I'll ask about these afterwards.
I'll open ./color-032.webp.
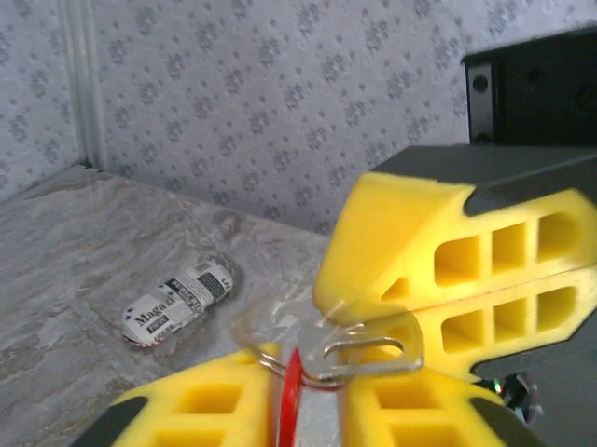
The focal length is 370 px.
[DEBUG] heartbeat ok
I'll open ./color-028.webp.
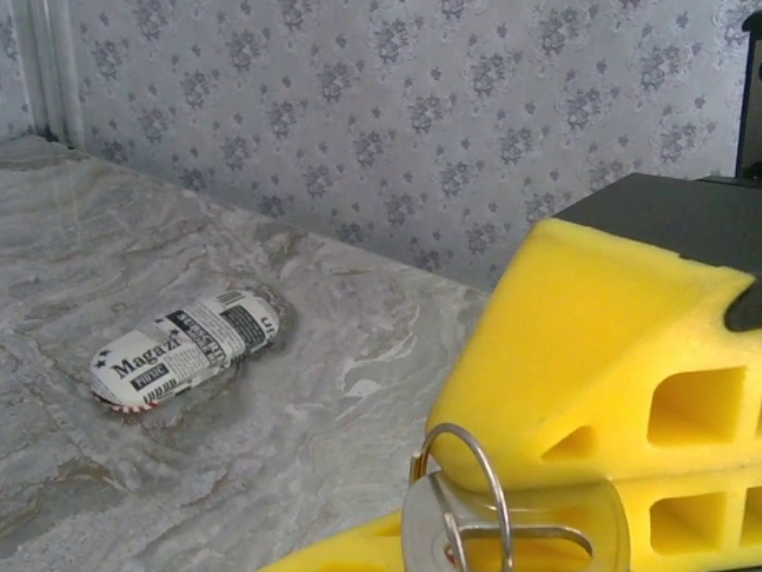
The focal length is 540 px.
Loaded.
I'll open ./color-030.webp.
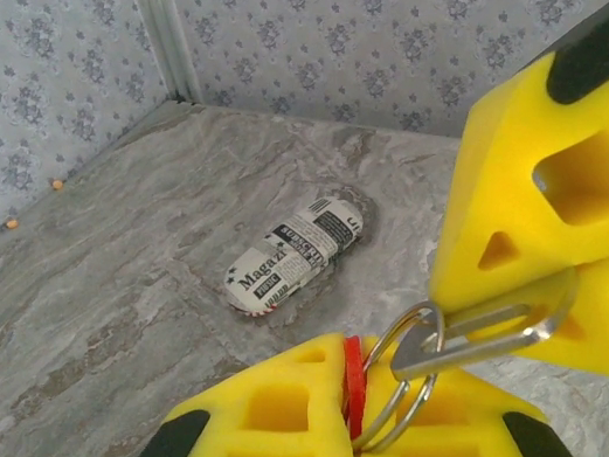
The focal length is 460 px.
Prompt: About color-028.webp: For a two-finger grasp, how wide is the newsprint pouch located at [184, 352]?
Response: Approx. 6.4cm

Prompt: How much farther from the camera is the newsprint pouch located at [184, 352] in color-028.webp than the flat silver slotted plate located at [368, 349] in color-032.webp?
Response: 34.8cm

